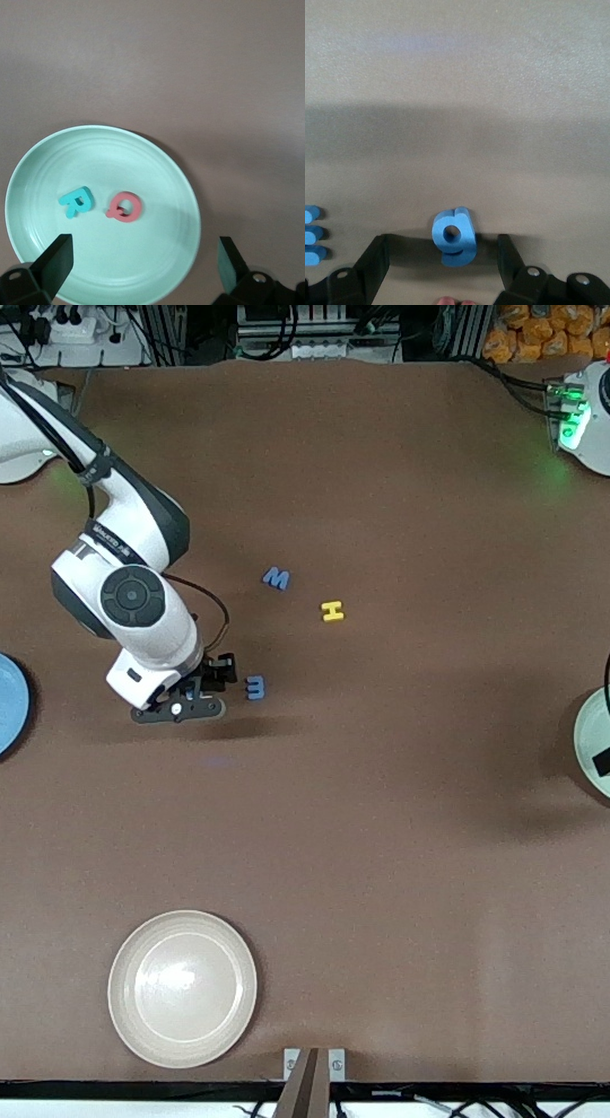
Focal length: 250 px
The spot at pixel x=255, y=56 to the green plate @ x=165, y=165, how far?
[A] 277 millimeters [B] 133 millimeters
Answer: [B]
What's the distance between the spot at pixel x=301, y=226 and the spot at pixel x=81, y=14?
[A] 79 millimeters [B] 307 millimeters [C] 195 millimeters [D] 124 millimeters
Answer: [B]
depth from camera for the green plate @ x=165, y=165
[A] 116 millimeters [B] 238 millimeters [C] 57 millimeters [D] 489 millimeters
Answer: [B]
